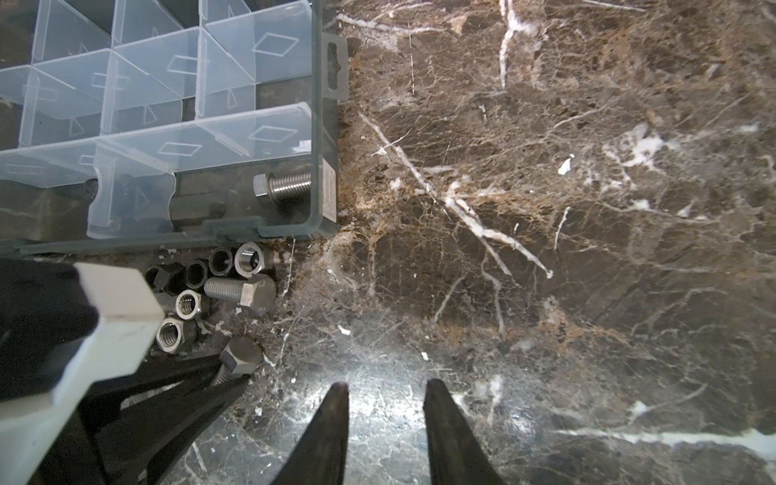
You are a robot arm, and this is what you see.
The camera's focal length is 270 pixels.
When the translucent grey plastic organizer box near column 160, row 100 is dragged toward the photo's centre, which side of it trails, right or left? left
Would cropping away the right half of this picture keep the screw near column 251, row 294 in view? yes
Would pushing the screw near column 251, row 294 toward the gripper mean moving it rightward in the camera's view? yes
